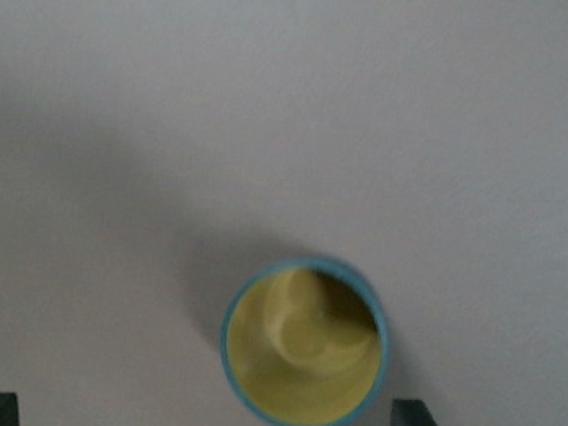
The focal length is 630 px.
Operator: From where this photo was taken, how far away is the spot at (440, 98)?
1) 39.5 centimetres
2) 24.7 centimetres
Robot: 1)
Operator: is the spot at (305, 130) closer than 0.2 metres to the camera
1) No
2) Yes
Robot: 1)
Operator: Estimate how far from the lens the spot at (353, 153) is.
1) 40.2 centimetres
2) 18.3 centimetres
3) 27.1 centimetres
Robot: 1)
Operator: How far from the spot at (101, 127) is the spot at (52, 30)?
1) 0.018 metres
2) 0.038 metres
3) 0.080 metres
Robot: 3)
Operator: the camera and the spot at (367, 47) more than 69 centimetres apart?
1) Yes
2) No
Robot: 2)
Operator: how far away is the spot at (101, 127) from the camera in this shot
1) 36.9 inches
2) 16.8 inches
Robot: 2)
